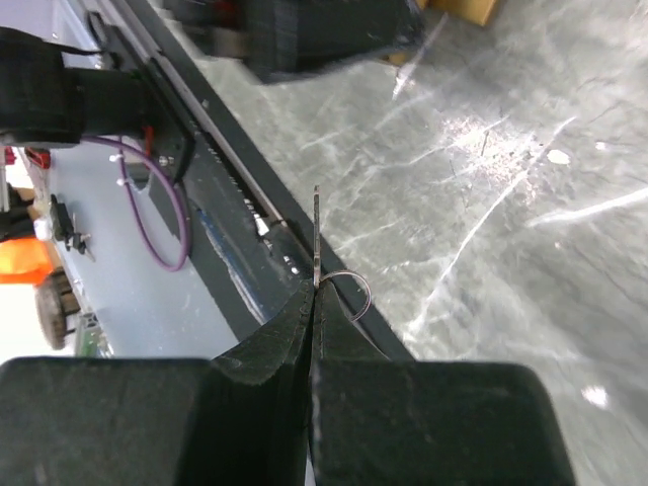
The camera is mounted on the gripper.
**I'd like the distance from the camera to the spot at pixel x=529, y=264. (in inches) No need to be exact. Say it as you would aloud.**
seven inches

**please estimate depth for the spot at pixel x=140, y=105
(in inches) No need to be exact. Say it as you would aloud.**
fifteen inches

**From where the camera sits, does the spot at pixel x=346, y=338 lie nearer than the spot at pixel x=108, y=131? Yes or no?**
yes

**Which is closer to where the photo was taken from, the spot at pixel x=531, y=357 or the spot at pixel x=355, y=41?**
the spot at pixel x=355, y=41

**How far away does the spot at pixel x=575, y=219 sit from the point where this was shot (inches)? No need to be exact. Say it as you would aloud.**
seven inches

